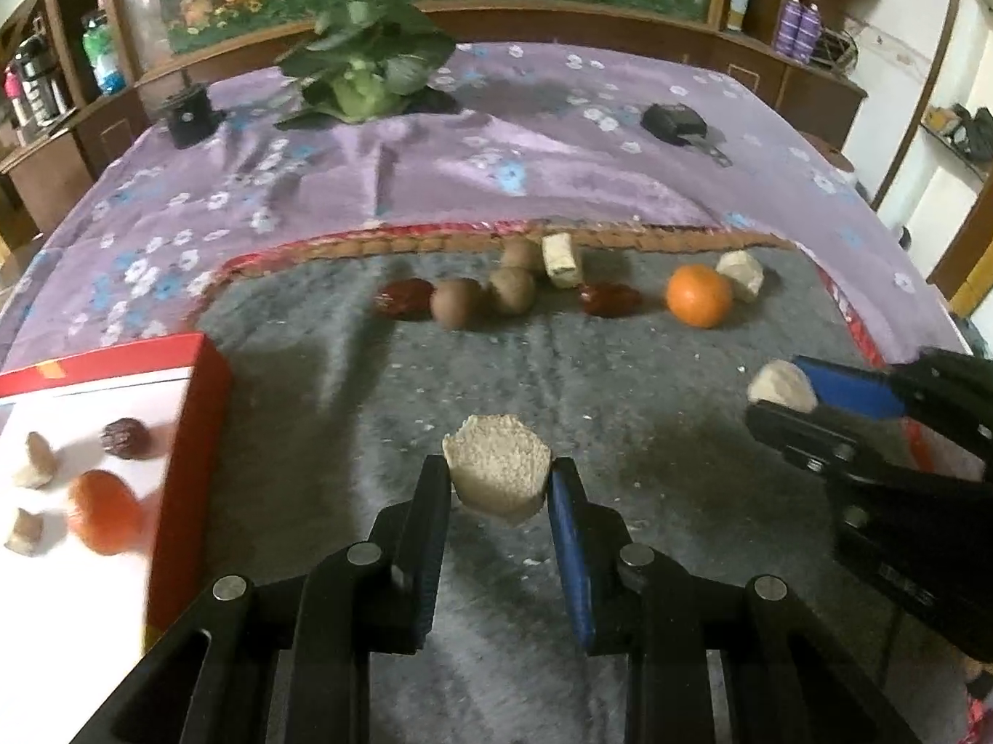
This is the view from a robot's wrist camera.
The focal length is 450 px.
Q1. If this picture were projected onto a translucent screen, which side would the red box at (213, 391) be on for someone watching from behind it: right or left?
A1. right

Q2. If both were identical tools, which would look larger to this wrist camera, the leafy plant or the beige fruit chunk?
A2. the beige fruit chunk

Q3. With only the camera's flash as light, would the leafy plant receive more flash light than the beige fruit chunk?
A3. no

